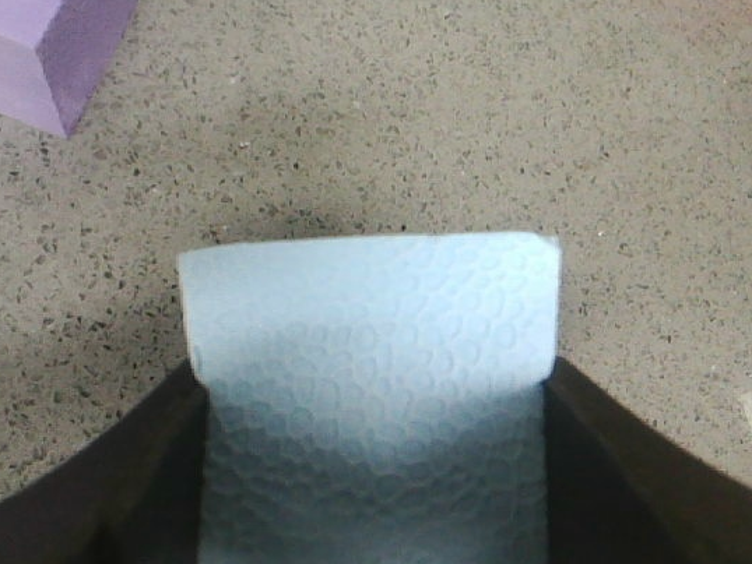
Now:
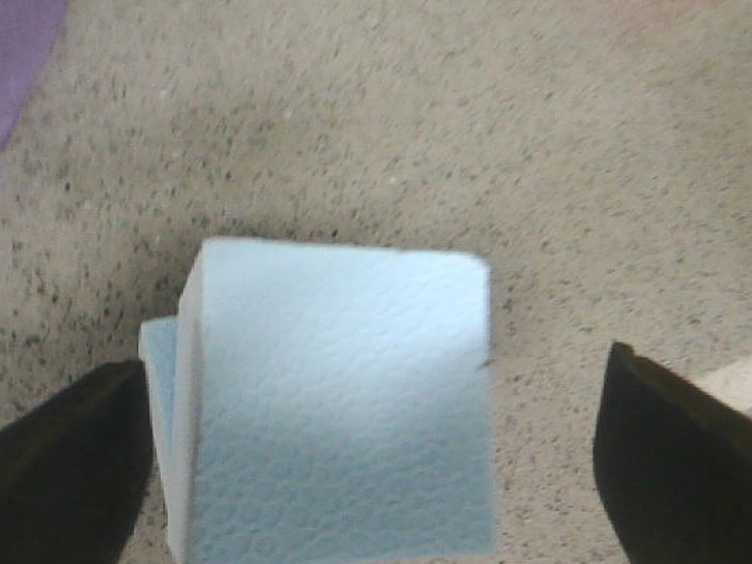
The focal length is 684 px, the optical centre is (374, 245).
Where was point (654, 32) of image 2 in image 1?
[738, 28]
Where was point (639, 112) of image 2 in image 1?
[722, 110]
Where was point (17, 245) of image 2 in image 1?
[85, 229]
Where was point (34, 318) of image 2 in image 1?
[100, 303]
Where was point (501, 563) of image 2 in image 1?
out of view
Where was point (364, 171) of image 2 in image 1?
[433, 164]
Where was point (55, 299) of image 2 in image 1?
[122, 285]
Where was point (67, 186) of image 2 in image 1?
[136, 171]
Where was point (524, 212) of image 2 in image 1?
[600, 212]
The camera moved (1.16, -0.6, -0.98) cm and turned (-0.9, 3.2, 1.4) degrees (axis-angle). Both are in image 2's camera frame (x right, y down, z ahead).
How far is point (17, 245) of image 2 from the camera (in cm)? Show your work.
In image 1: (85, 229)
Lens distortion: small
Corrected for the turn = (85, 229) rotated by (0.9, -3.2, -1.4) degrees = (38, 225)
Disparity in x = 38 - 17 = 21 px
Pixels from centre = 38 - 374 = -336 px
Depth = (focal length × move right - pixels from centre × move ahead) / disparity = (684 × 1.16 - (-336) × (-0.98)) / 21 = (793.44 - 329.28) / 21 = 464.16 / 21 = 22.1 cm
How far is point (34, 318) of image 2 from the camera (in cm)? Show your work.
In image 1: (100, 303)
Lens distortion: small
Corrected for the turn = (100, 303) rotated by (0.9, -3.2, -1.4) degrees = (56, 301)
Disparity in x = 56 - 34 = 22 px
Pixels from centre = 56 - 374 = -318 px
Depth = (focal length × move right - pixels from centre × move ahead) / disparity = (684 × 1.16 - (-318) × (-0.98)) / 22 = (793.44 - 311.64) / 22 = 481.8 / 22 = 21.9 cm
